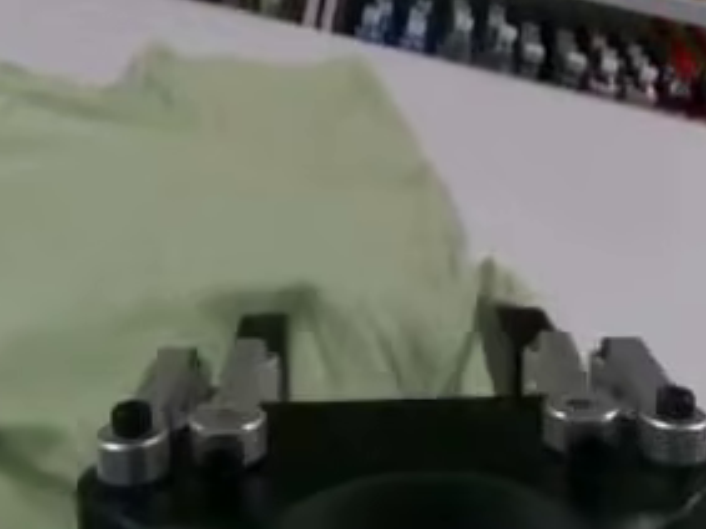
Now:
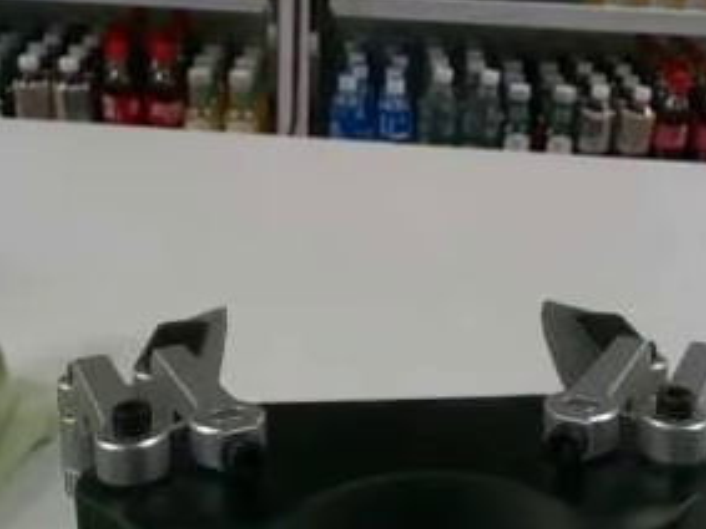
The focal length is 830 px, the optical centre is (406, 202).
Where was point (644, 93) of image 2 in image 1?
[651, 74]
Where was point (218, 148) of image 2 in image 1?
[258, 30]
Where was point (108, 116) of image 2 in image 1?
hidden
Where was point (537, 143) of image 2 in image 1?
hidden
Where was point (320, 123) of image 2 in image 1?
hidden
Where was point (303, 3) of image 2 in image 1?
out of view
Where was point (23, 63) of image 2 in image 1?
out of view
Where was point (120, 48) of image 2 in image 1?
out of view
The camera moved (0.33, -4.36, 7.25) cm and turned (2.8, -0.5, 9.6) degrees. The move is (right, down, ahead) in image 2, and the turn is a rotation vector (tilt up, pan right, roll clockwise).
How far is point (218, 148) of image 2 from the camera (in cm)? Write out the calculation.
Same point in image 1: (258, 30)
Lens distortion: small
With the camera's turn undone = (258, 30) rotated by (-2.8, 0.5, -9.6) degrees = (244, 98)
Shift in y = 98 - 148 = -50 px
Pixels from centre = 98 - 202 = -104 px
Depth = (focal length · move down - pixels from centre · move ahead) / shift = (830 · (-4.36) - (-104) · 7.25) / (-50) = (-3618.8 - (-754)) / (-50) = -2864.8 / (-50) = 57.3 cm
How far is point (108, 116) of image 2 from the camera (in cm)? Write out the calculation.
Same point in image 1: hidden, so can't triangulate
Depth by eye ≈ 140.5 cm
